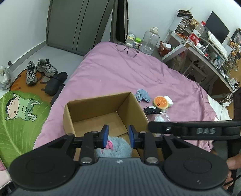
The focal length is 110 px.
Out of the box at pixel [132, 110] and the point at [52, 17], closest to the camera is the box at pixel [132, 110].
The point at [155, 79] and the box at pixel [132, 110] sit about thirty-one centimetres from each other.
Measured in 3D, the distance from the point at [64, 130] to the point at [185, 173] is twenty-three centimetres.
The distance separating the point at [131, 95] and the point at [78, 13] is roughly one hundred sixteen centimetres.
